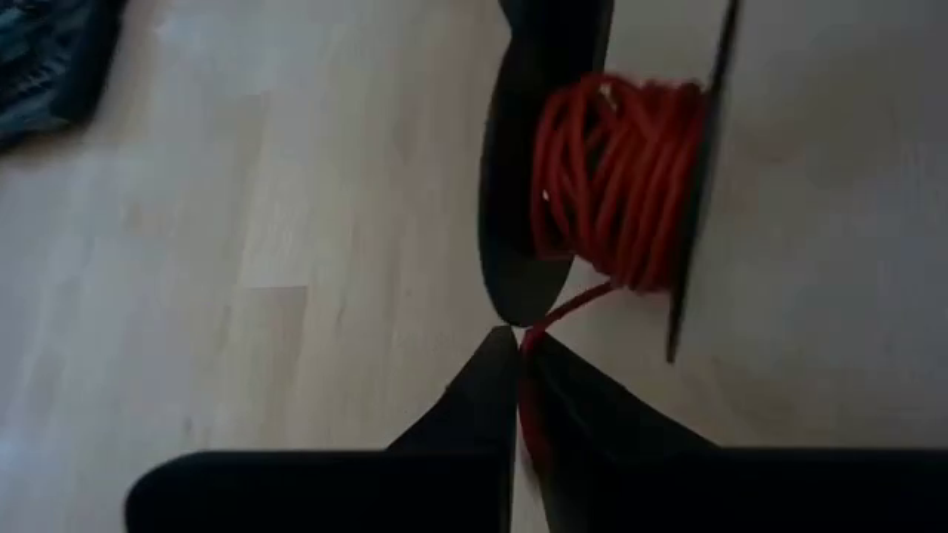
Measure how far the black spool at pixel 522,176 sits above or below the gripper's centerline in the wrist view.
4.0 cm up
